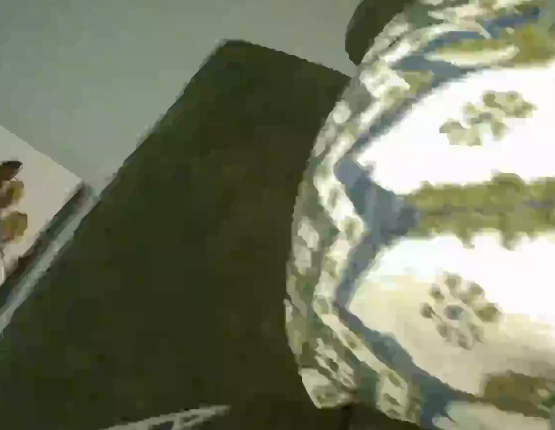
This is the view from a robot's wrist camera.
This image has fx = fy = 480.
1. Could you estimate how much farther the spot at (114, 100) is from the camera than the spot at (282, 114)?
39.1 cm
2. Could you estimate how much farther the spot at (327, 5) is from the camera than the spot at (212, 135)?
85.9 cm
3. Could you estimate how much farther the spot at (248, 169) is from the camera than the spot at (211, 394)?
18.7 cm
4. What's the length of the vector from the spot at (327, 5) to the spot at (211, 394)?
142.8 cm
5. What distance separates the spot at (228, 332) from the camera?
57.3 cm
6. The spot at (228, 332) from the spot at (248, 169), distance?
25.0 cm
